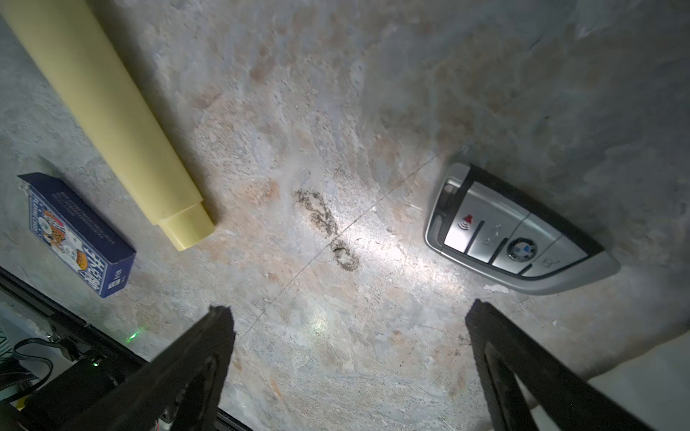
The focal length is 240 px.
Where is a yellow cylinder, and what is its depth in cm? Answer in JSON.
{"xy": [101, 110], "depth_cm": 13.1}
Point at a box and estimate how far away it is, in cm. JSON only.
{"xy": [65, 223], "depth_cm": 19.1}
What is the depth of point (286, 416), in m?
0.202
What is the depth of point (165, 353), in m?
0.068
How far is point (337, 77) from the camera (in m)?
0.118
